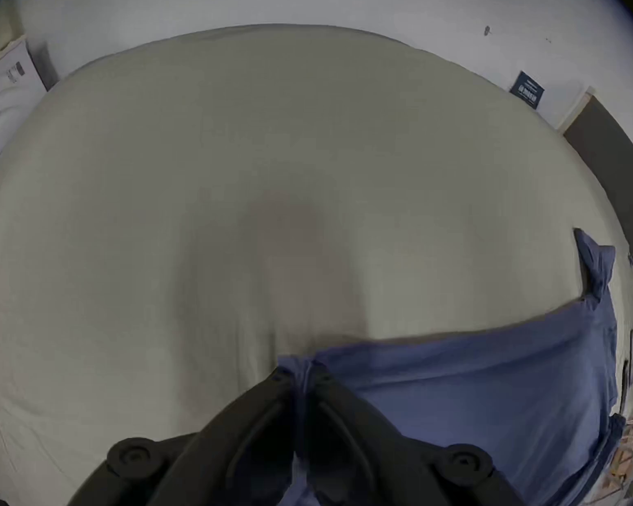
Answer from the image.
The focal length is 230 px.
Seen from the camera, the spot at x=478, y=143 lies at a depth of 25.0cm.
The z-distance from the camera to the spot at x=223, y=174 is 16.5cm.
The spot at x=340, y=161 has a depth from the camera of 18.5cm.
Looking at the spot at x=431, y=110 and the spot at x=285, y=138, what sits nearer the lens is the spot at x=285, y=138.
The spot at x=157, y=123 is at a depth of 19.0cm.
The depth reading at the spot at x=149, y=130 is 18.5cm.
